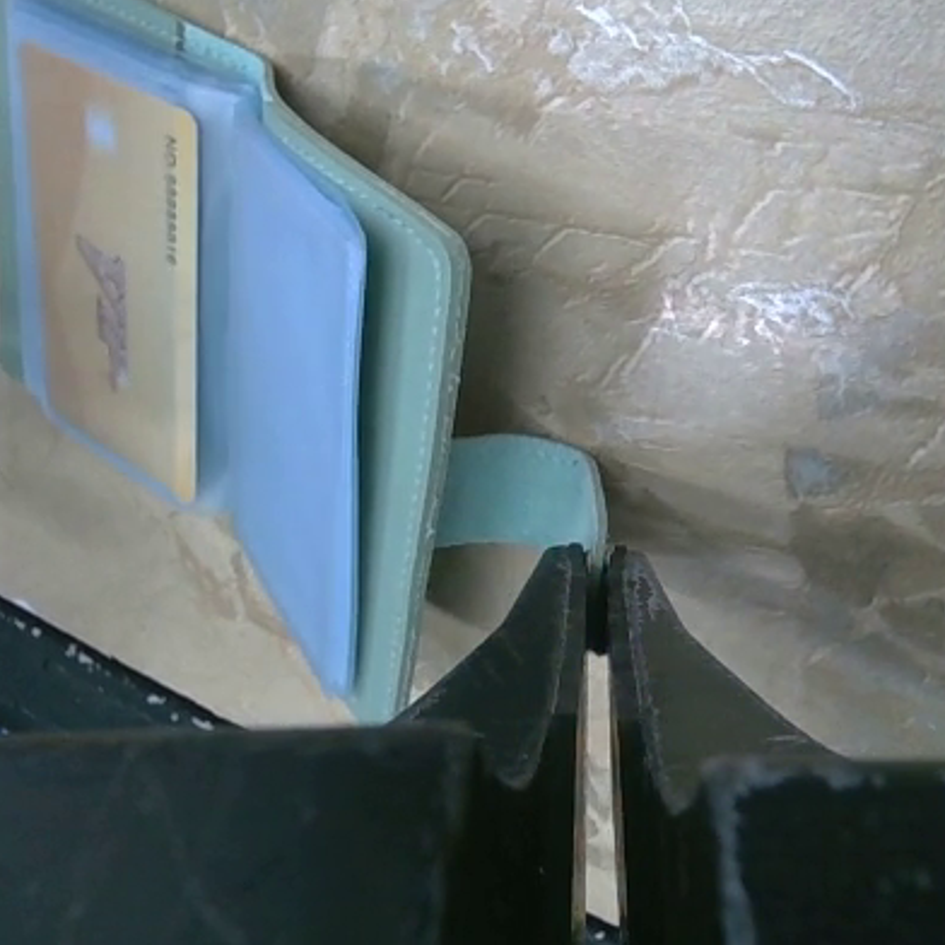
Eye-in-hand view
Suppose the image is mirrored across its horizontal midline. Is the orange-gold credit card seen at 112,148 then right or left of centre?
left

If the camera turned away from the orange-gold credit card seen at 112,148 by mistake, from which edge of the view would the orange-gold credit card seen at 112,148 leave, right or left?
left

